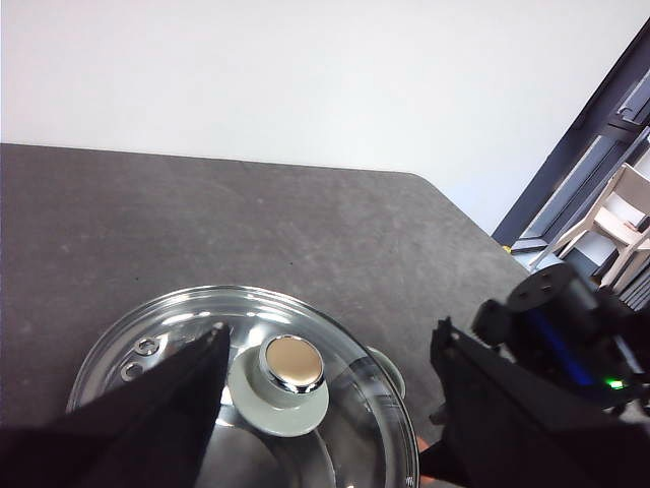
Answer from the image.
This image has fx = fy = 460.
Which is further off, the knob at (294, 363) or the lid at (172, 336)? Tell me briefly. Looks like the lid.
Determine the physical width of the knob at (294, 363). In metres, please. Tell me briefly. Around 0.060 m, I'd say.
